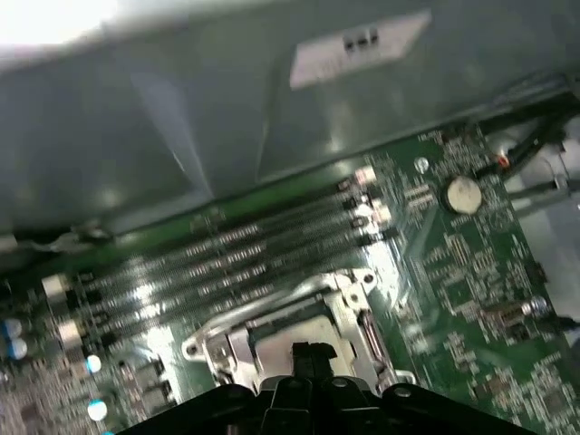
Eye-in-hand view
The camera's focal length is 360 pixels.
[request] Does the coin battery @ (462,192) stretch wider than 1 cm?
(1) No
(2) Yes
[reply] 2
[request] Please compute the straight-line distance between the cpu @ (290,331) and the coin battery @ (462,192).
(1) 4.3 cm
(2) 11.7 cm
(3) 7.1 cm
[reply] 2
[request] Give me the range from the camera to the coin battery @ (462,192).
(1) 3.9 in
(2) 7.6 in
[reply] 2
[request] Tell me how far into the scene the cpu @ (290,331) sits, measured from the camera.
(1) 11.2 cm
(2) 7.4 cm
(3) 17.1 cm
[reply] 3
